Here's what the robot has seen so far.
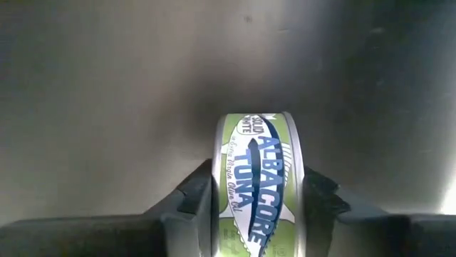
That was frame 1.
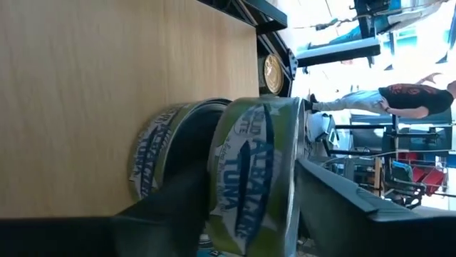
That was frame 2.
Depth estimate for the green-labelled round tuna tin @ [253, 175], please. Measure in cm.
8.8

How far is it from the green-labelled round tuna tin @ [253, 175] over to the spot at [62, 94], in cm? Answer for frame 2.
8.9

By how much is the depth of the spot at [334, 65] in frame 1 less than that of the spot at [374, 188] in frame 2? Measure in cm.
214.5

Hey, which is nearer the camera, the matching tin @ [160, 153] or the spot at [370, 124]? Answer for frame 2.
matching tin @ [160, 153]

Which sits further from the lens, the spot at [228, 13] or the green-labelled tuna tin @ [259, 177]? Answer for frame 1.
spot at [228, 13]

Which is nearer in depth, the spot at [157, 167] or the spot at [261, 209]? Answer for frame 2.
spot at [261, 209]

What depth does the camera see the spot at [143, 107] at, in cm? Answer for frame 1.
15.5

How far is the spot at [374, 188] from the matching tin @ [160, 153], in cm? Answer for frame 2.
269.7

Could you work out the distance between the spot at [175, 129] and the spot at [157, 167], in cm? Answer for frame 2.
2.0

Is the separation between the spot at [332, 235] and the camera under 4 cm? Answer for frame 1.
No

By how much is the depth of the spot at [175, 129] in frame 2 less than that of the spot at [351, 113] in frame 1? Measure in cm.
5.3

